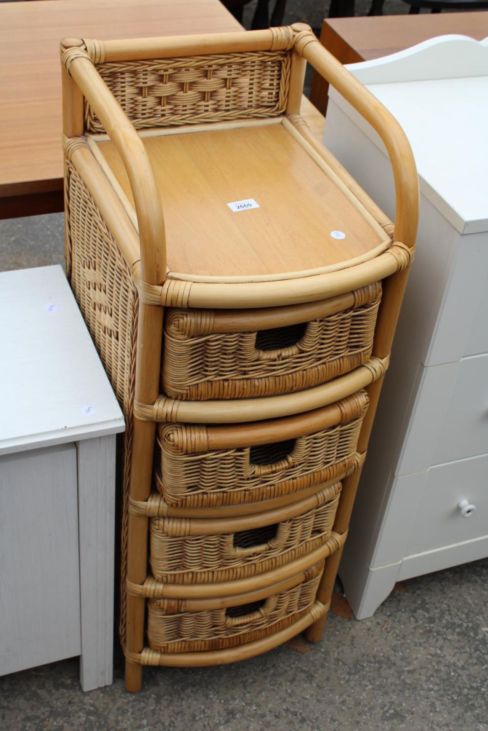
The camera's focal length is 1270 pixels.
Relative to the camera, the bamboo frame at pixel (235, 294) sits at a depth of 5.3 feet.
The distance between the lens and the bamboo leg at pixel (143, 481) is 5.9 feet.
The camera sees the wooden shelf top at pixel (252, 229) at a depth of 5.8 feet.
Along the camera's viewing axis, the point at (59, 343) is 6.1 feet out.
The estimated distance from the bamboo leg at pixel (143, 481) to the wooden shelf top at pixel (252, 229) is 1.3 feet.
Seen from the camera, the point at (230, 519) lies at a depth of 6.2 feet.
